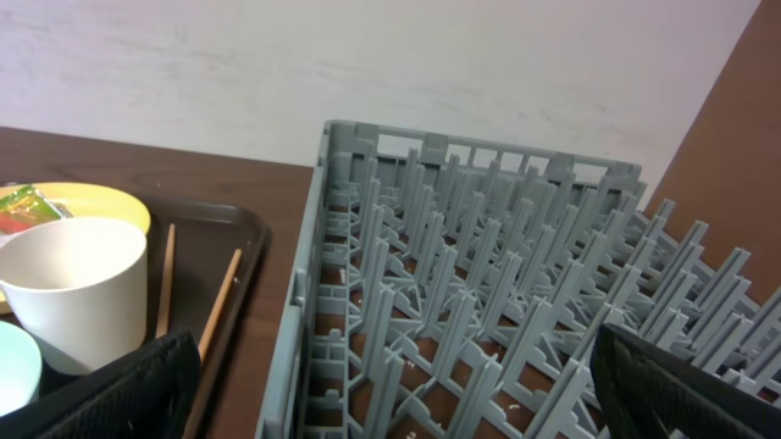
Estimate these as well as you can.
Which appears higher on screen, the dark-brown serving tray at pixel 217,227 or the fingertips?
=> the dark-brown serving tray at pixel 217,227
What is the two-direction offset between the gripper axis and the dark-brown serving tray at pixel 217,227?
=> left 185 mm and down 116 mm
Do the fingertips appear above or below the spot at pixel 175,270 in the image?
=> below
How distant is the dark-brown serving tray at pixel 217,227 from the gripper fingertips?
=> 381 mm
